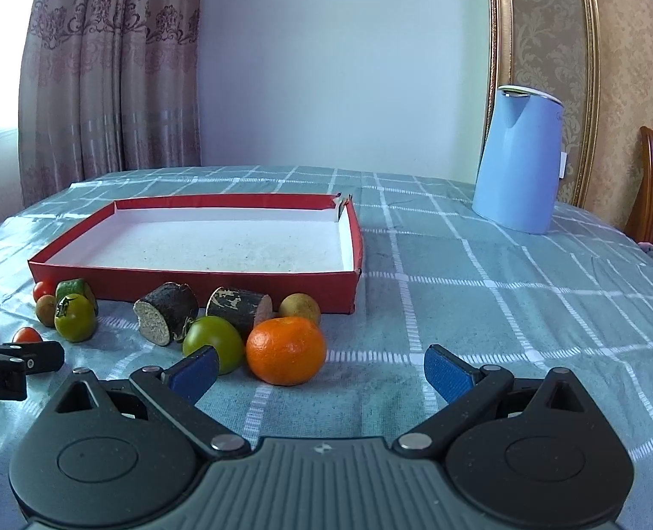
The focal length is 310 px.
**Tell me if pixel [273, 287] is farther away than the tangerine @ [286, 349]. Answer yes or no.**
Yes.

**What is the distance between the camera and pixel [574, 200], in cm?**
Around 84.0 cm.

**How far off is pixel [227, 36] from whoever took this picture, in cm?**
Approximately 108.0 cm.

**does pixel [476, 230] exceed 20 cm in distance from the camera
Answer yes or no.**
Yes.

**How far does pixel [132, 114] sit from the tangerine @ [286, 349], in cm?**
I get 120.1 cm.

